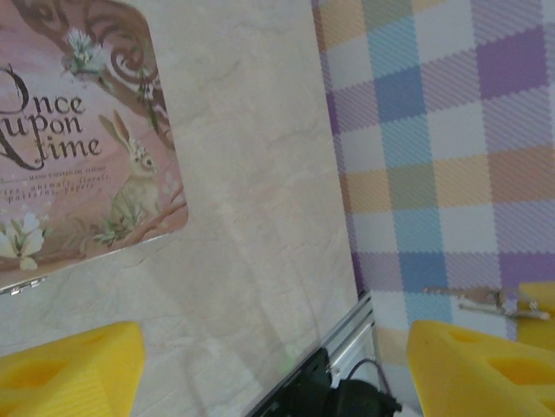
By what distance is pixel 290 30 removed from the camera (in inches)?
22.93

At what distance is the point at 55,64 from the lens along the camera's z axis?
0.701 feet

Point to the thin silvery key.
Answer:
[481, 301]

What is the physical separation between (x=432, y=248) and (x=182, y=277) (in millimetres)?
498

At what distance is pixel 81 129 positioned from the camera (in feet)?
0.735

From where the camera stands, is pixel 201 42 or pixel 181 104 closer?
pixel 181 104

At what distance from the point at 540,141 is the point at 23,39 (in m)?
0.657

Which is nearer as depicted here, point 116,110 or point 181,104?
point 116,110

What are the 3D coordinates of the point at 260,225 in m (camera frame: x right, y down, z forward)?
(-0.017, 0.022, 0.486)

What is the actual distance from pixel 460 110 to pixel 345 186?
25.9 centimetres

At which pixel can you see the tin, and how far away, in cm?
(88, 148), 22.6 cm

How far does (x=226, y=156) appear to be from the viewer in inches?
17.47

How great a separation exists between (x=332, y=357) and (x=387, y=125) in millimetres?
449

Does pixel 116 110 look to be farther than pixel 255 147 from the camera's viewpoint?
No

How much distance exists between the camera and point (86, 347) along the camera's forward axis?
7.5 centimetres

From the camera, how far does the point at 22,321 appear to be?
0.261 m

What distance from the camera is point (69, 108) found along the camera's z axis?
219mm

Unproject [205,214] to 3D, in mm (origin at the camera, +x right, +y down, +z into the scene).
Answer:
(-81, 5, 408)

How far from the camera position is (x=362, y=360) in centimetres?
68.9
